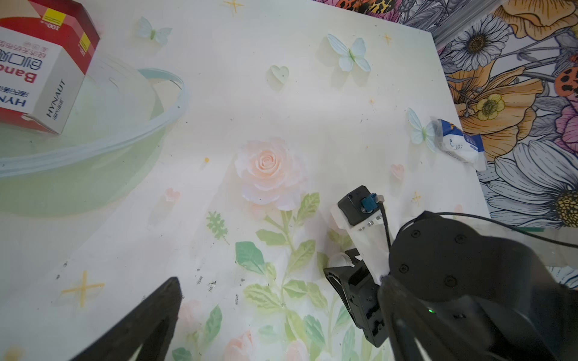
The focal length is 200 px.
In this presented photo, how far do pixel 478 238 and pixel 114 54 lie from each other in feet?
1.346

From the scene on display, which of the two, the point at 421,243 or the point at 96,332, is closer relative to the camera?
the point at 421,243

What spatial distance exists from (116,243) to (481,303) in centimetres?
31.4

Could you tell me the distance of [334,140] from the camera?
374mm

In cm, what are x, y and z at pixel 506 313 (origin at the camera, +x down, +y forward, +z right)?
(6.3, 9.8, 10.8)

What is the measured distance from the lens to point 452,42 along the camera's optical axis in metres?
0.611

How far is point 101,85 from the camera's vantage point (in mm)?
254

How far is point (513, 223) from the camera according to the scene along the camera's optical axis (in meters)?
0.531

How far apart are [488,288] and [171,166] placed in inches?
11.95

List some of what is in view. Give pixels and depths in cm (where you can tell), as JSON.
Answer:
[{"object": "white-and-blue packet", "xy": [460, 143], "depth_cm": 46.2}, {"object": "clear bowl", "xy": [162, 124]}, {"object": "red-and-white box", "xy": [40, 68]}, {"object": "cap", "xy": [339, 260]}]

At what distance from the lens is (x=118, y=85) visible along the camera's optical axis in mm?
261

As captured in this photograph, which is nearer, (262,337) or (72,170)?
(72,170)

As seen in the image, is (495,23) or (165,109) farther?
(495,23)

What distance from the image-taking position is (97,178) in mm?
233

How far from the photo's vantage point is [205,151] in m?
0.284

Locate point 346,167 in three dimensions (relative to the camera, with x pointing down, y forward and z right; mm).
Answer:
(-12, 371, 116)

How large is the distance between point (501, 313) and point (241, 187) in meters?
0.260

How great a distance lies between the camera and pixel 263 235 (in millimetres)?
289
